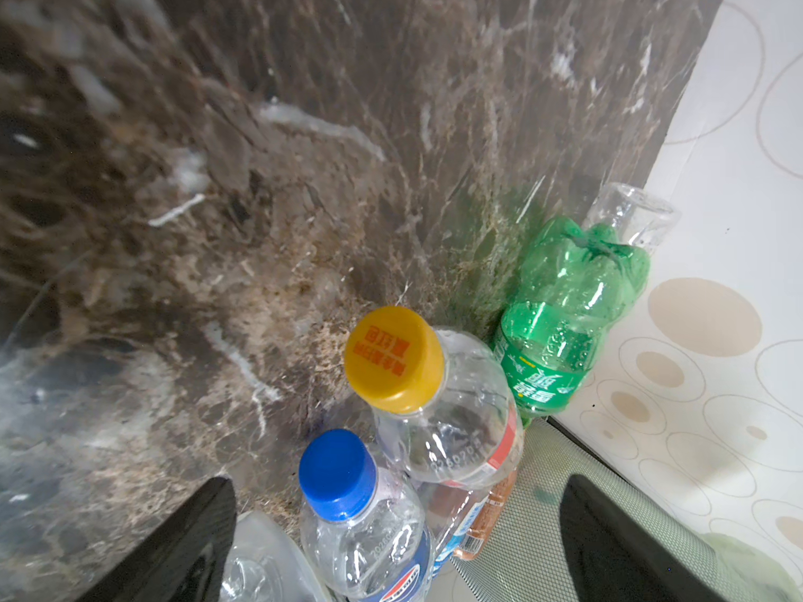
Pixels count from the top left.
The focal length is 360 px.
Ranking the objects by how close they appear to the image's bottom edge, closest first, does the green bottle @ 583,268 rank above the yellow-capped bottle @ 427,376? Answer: no
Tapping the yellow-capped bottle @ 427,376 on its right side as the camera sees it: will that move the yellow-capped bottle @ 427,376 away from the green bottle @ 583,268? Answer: yes
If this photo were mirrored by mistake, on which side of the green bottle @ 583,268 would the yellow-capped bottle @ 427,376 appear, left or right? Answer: right
